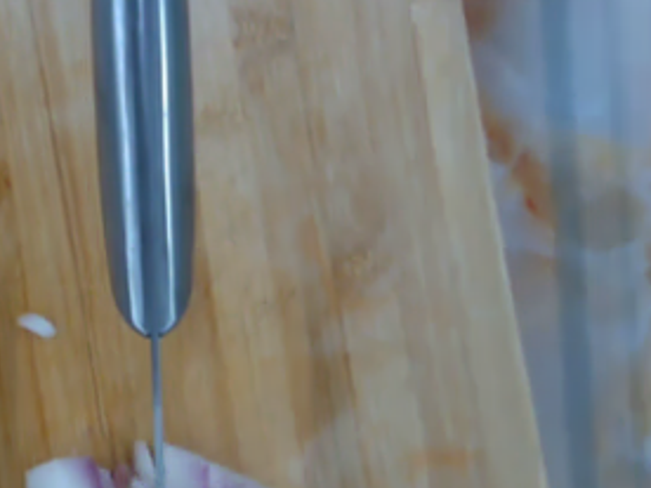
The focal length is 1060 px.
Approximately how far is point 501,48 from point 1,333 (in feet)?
0.655

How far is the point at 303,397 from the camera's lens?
0.350 m

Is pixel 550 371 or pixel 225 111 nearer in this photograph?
pixel 225 111

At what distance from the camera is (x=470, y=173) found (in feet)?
1.200

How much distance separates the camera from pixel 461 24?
0.369 metres

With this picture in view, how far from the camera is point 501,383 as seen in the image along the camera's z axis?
14.29 inches

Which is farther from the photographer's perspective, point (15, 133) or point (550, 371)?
point (550, 371)

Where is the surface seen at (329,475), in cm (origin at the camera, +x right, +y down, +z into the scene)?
(0.1, 7.5, 35.0)

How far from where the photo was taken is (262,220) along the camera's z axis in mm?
352

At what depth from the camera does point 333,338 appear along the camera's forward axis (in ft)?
1.160

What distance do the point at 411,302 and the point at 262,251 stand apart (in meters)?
0.052

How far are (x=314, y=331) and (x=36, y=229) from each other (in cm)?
9.7

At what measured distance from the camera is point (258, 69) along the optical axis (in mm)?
356

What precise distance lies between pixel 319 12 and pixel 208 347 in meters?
0.118

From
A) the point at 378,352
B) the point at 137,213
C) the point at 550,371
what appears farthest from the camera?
the point at 550,371

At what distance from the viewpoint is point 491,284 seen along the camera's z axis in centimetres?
36.5

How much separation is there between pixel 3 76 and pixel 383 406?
16.6 centimetres

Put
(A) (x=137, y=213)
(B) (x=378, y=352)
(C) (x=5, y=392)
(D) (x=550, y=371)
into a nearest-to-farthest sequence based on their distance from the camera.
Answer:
(A) (x=137, y=213), (C) (x=5, y=392), (B) (x=378, y=352), (D) (x=550, y=371)

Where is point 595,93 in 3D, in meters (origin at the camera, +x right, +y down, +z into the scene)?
(0.094, -0.053, 0.393)

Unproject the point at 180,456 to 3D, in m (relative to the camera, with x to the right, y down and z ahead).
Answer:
(-0.046, 0.067, 0.334)

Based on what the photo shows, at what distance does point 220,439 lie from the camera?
13.60 inches

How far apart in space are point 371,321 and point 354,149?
0.057 m
